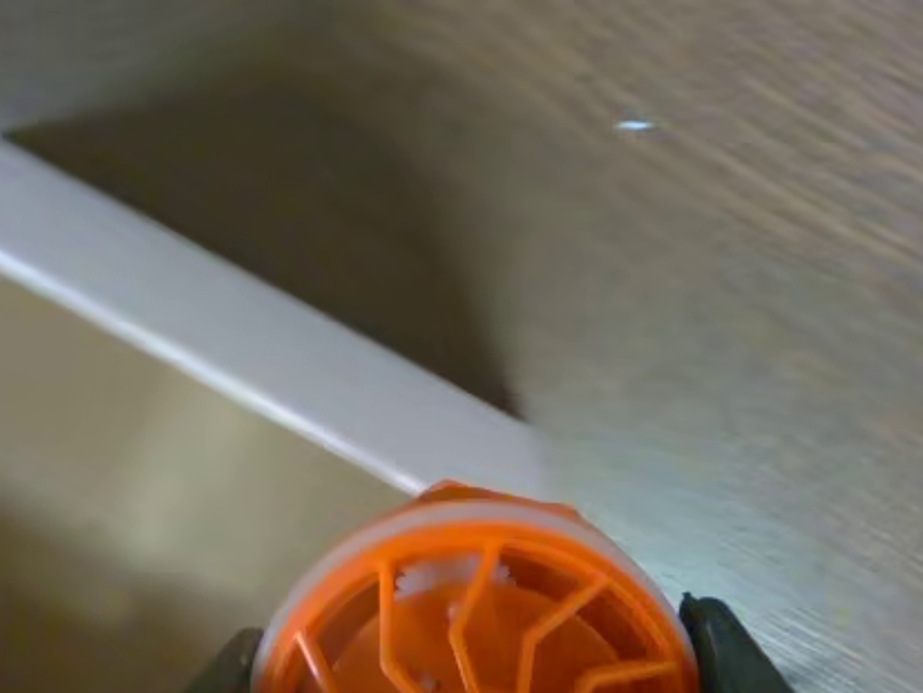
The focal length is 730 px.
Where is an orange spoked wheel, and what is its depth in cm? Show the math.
Location: (479, 680)
Opposite edges: (262, 644), (687, 644)
Size in pixels = 687 - 262 = 425 px
True size ≈ 4.8 cm
Depth = focal length * true size / size in pixels = 730 * 4.8 / 425 = 8.2 cm
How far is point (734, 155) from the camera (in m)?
0.207
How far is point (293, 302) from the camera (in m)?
0.222
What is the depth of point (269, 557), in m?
0.241
